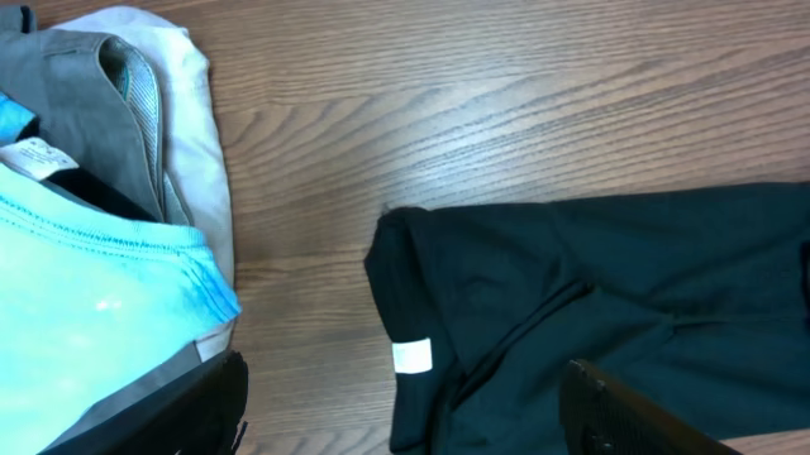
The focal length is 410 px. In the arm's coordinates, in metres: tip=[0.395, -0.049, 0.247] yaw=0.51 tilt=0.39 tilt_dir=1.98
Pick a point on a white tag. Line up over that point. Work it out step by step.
White tag: pixel (411, 353)
Going straight down, the gripper lands at: (393, 247)
Gap right in the image ≈ 0.016 m
Gap up in the image ≈ -0.088 m
Image right, in the arm's axes = (cos(yaw), sin(yaw)) = (cos(0.51), sin(0.51)) = (0.873, 0.488)
Image up, in the arm's axes = (-sin(yaw), cos(yaw)) = (-0.488, 0.873)
Move = gap right · image right + gap up · image up = 0.016 · (0.873, 0.488) + (-0.088) · (-0.488, 0.873) = (0.057, -0.069) m
Target = tip + move = (0.395, -0.049) + (0.057, -0.069) = (0.452, -0.118) m
Length of the move = √(0.057² + (-0.069)²) = 0.089 m
Lined up already (within 0.02 m)? 0.089 ≥ 0.02, so no
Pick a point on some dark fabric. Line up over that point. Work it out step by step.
Dark fabric: pixel (648, 283)
Going straight down, the gripper lands at: (393, 247)
Gap right in the image ≈ 0.214 m
Gap up in the image ≈ -0.029 m
Image right, in the arm's axes = (cos(yaw), sin(yaw)) = (cos(0.51), sin(0.51)) = (0.873, 0.488)
Image up, in the arm's axes = (-sin(yaw), cos(yaw)) = (-0.488, 0.873)
Move = gap right · image right + gap up · image up = 0.214 · (0.873, 0.488) + (-0.029) · (-0.488, 0.873) = (0.201, 0.079) m
Target = tip + move = (0.395, -0.049) + (0.201, 0.079) = (0.596, 0.030) m
Length of the move = √(0.201² + 0.079²) = 0.216 m
Lined up already (within 0.02 m)? 0.216 ≥ 0.02, so no
